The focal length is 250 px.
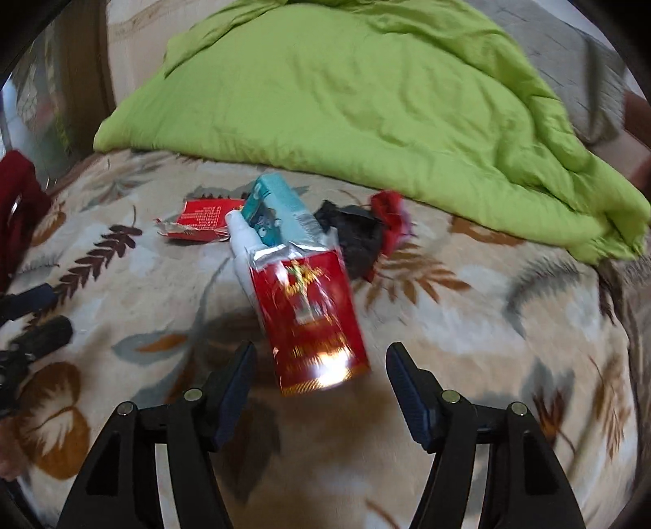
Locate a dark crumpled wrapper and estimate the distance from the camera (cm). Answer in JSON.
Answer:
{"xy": [358, 240], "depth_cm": 16.1}

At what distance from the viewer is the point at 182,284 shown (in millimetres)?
174

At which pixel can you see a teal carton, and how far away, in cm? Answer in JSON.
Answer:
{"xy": [277, 218], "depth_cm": 15.3}

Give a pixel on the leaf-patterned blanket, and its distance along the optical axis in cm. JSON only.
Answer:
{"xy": [468, 326], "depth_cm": 17.2}

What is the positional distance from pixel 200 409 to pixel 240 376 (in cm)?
2.4

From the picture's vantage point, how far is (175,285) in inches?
6.93

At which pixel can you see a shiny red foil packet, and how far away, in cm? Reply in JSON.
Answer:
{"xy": [311, 318], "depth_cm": 12.7}

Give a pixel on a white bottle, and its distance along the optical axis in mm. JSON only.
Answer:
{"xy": [240, 240], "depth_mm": 165}

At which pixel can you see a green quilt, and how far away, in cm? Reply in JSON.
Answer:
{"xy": [346, 94], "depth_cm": 29.4}

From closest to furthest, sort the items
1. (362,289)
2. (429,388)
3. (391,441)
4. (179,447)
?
(179,447), (429,388), (391,441), (362,289)

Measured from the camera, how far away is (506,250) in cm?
23.7

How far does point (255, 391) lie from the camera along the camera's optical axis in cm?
13.9

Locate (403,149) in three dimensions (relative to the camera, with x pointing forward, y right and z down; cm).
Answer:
(27.7, 10.6, -17.0)

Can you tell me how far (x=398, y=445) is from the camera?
0.119 metres

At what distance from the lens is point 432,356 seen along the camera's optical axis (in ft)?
0.510

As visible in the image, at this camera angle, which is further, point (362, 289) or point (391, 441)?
point (362, 289)

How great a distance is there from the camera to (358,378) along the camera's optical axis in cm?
14.6

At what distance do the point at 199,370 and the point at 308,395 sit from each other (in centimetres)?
7.2

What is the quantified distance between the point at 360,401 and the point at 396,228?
0.123 m

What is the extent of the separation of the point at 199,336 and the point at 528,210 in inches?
15.30

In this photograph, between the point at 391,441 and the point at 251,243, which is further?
the point at 251,243

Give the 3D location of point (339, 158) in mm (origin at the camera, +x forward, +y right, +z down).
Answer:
(280, 22, -151)

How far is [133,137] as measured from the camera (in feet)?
1.093
